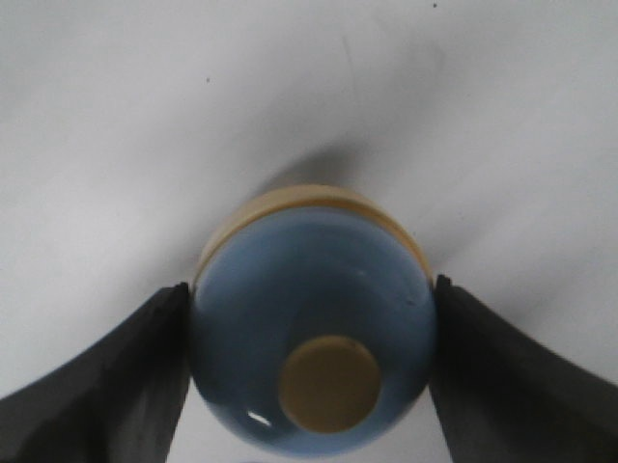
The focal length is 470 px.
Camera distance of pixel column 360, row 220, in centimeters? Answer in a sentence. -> Relative to the camera, pixel column 360, row 220 sits at a depth of 10.4 centimetres.
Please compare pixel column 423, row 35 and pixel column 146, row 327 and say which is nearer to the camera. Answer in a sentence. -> When pixel column 423, row 35 and pixel column 146, row 327 are compared by distance to the camera, the closer is pixel column 146, row 327.
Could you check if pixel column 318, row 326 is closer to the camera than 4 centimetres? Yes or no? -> no
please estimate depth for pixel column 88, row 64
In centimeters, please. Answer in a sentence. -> Looking through the camera, pixel column 88, row 64 is about 14.0 centimetres away.
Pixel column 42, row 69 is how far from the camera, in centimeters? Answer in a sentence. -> As far as I can tell, pixel column 42, row 69 is 14.0 centimetres from the camera.
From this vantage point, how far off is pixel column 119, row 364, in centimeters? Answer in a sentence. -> The depth at pixel column 119, row 364 is 7.7 centimetres.
